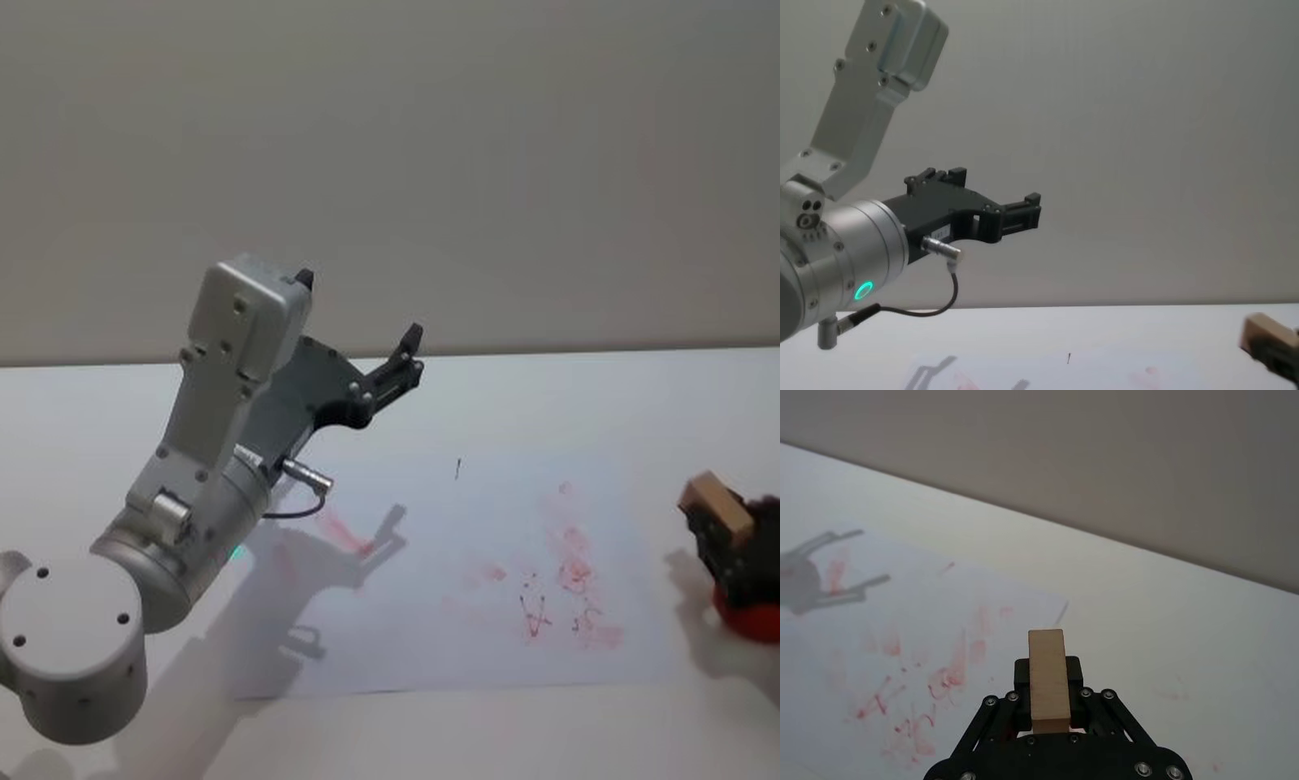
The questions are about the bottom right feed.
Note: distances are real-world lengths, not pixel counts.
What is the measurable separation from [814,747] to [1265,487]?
0.426 metres

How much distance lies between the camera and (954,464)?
1.387 ft

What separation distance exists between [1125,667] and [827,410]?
0.520m

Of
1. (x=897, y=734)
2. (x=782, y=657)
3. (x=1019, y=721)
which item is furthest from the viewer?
(x=782, y=657)

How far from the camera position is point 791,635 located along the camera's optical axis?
0.865ft

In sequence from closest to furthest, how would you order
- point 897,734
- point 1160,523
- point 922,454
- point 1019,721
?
point 1019,721 < point 897,734 < point 1160,523 < point 922,454

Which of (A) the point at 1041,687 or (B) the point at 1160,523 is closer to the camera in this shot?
(A) the point at 1041,687

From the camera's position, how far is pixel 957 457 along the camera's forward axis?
41.2 centimetres

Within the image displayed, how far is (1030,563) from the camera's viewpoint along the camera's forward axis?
347mm

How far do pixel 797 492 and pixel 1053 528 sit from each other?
0.338 meters

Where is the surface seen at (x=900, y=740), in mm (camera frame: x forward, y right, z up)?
(211, -94, -104)

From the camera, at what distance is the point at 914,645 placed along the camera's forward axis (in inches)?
10.43

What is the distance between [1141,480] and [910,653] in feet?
0.937

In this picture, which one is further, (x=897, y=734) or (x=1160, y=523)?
(x=1160, y=523)

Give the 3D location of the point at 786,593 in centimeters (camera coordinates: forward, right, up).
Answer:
(29.4, -23.8, -0.8)

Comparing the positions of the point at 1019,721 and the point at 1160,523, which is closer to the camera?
the point at 1019,721

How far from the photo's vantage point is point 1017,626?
0.286 m

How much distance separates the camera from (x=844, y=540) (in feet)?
1.158

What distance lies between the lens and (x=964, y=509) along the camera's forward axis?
1.360ft

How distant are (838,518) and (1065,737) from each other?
1.290ft

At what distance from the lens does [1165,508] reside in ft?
1.165

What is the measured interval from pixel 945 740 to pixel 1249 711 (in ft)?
0.750

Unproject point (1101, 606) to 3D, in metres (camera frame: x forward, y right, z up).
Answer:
(0.312, 0.059, -0.021)
